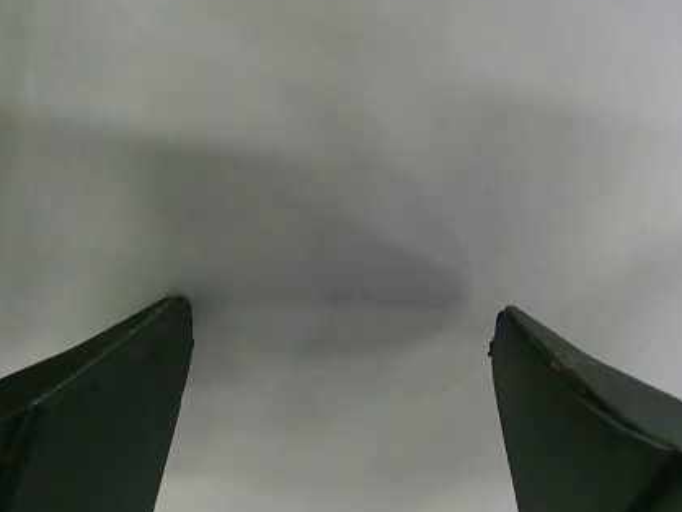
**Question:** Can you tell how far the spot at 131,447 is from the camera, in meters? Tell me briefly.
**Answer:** 0.114 m or so.

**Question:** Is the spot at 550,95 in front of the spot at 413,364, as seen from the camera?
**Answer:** Yes.

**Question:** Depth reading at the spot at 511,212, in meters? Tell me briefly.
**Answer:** Roughly 0.152 m.

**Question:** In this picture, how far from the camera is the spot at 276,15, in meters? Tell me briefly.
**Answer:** 0.130 m from the camera.

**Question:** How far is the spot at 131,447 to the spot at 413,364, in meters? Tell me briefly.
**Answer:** Estimated: 0.076 m.

